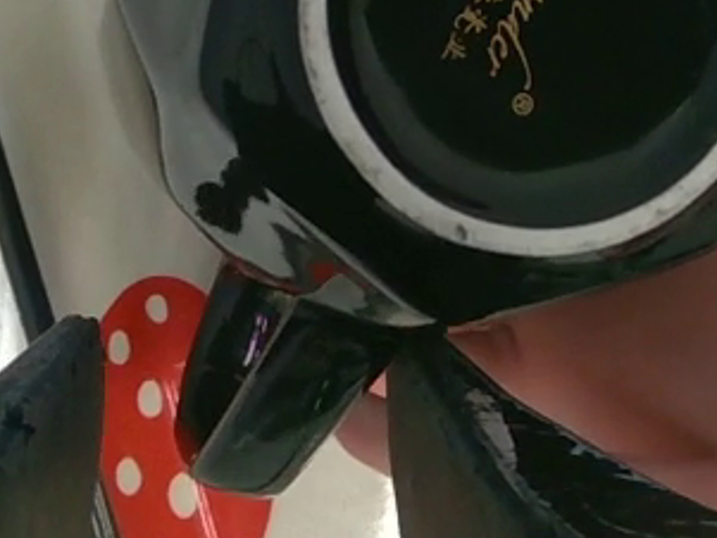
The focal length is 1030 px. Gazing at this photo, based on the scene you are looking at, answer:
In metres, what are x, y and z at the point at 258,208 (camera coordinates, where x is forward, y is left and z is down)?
(0.100, 0.010, -0.006)

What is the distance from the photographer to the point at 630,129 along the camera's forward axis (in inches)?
3.71

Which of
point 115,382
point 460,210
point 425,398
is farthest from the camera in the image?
point 115,382

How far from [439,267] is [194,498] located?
129 mm

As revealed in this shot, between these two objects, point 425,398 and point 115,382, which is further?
point 115,382

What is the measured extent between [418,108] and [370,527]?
0.485ft

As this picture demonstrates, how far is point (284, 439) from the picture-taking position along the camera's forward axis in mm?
140

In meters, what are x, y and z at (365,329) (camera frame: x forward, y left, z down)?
(0.126, 0.000, 0.007)

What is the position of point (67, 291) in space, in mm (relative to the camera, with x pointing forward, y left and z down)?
(194, 56, 4)

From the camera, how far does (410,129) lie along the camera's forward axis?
9.0 cm

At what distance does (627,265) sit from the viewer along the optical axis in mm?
99

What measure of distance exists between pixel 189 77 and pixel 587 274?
0.042 m

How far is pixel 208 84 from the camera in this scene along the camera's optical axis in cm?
9.4

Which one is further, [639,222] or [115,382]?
[115,382]

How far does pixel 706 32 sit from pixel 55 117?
129mm

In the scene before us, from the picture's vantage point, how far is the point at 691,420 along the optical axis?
0.143 metres

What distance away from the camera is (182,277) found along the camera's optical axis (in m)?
0.200

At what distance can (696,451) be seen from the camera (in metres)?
0.141

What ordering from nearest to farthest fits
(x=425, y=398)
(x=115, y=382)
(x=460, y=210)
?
1. (x=460, y=210)
2. (x=425, y=398)
3. (x=115, y=382)

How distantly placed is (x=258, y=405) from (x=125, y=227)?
2.84 inches

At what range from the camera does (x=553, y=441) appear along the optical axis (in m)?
0.099

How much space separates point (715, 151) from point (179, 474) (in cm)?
13.9
